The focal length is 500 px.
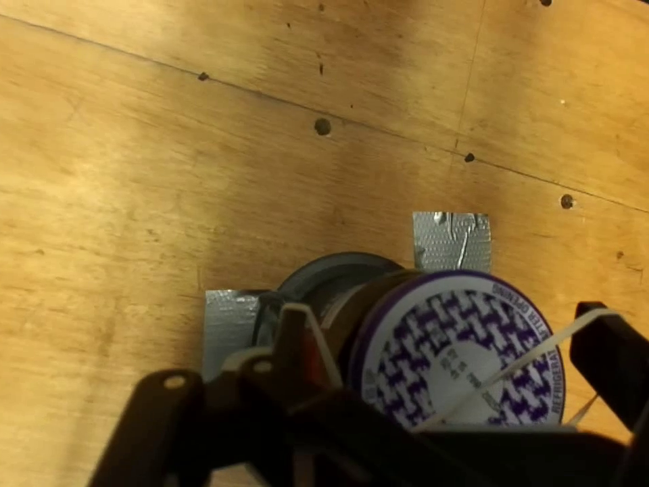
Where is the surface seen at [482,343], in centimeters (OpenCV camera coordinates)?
(4.4, 2.8, 13.6)

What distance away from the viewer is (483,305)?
0.137 metres

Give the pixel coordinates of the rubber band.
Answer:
(510, 370)

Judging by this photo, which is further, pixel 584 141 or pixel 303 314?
pixel 584 141

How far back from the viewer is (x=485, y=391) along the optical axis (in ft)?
0.442

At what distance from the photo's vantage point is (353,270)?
0.265 meters

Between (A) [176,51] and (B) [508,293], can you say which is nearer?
(B) [508,293]

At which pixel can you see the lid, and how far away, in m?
[455,352], 0.134 m

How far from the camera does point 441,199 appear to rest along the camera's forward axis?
0.942 ft

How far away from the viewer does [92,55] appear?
26.0 cm

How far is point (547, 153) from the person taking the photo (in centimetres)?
30.3

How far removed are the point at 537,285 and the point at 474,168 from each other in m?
0.080

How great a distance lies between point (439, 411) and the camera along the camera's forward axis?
0.131 m

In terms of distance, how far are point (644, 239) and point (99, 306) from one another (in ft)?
1.062

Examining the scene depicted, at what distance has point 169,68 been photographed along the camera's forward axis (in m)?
0.266

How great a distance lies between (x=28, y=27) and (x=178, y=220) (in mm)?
120

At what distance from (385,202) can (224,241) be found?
9.1 centimetres

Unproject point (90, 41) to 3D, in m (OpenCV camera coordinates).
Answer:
(-0.119, -0.103, 0.260)

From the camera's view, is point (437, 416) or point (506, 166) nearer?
point (437, 416)
